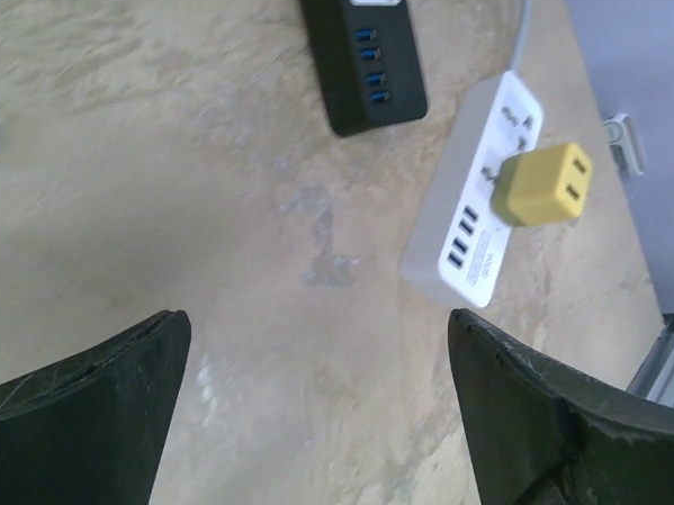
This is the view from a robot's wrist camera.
Would a finger opening of 10 cm be too small for the yellow plug? True or false? False
Which lateral direction should the yellow plug be displaced in so that it is horizontally centred in the frame, the camera remaining stationary? Left
